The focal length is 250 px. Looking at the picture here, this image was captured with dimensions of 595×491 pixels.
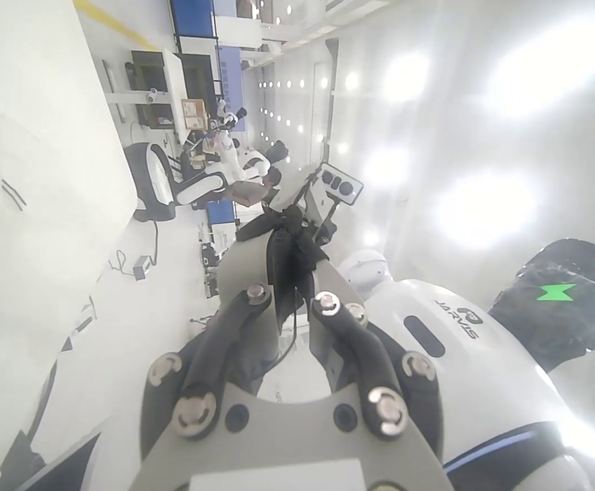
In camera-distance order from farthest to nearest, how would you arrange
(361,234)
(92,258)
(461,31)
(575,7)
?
(361,234)
(461,31)
(575,7)
(92,258)

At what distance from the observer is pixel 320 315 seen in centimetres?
8.7

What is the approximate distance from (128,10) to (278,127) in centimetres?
406.7

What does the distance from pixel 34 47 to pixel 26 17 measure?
0.036m

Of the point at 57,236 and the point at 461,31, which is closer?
the point at 57,236

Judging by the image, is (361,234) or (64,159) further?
(361,234)

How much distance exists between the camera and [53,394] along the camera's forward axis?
1187 mm

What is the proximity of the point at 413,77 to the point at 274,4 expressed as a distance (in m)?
3.826

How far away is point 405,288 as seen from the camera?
0.444 metres

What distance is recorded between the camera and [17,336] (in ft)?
0.871

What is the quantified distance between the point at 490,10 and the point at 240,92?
15.274ft

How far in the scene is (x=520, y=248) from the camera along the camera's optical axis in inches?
123.78

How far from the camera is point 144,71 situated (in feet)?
8.572

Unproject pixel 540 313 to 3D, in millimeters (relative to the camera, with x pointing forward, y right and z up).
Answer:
(435, 418, -116)

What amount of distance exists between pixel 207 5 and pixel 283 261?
6.339 m

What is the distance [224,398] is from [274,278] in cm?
5.0

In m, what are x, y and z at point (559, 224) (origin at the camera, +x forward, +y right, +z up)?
(2.832, 2.959, 0.239)

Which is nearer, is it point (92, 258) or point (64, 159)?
point (64, 159)

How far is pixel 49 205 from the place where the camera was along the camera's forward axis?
0.332 m

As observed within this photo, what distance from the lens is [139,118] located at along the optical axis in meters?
2.736

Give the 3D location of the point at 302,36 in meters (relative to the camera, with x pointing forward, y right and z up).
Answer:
(5.654, 0.106, 4.807)

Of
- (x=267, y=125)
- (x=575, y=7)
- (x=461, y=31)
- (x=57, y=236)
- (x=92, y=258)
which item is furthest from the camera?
(x=267, y=125)

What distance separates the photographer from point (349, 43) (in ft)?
16.929
